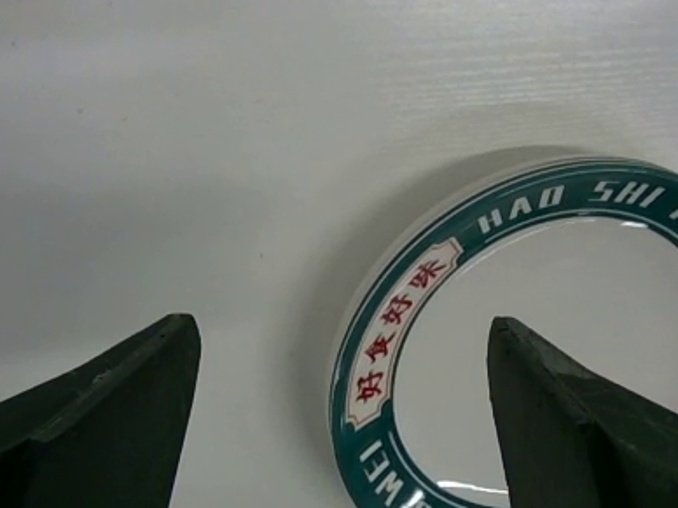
Q1. i need the depth for the spot at (88, 194)
A1. About 24.4 cm.

Q2. Let me know the depth of the spot at (103, 250).
A2. About 25.2 cm.

Q3. Which one is less deep in the scene, the spot at (521, 336) or the spot at (352, 74)?
A3. The spot at (521, 336).

